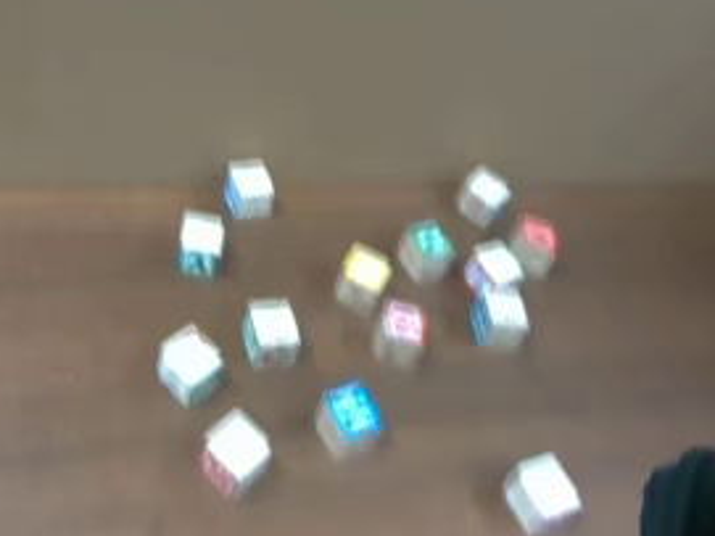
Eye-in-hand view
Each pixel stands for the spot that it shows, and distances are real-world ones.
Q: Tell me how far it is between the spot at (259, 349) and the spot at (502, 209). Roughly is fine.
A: around 30 cm
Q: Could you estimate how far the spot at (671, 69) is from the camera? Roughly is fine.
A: around 75 cm
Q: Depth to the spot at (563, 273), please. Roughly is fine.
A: around 76 cm
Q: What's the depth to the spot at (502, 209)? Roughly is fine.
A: around 79 cm
